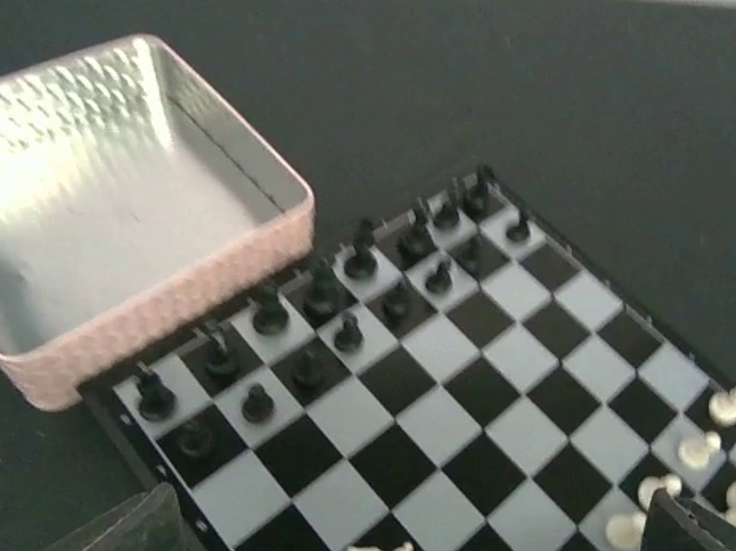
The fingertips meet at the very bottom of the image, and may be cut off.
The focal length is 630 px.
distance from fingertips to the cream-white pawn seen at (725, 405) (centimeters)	29.8
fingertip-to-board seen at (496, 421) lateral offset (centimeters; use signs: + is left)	-4.0
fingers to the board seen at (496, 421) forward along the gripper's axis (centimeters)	19.3
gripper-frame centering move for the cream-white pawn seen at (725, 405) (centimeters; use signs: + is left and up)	-16.8, -12.0
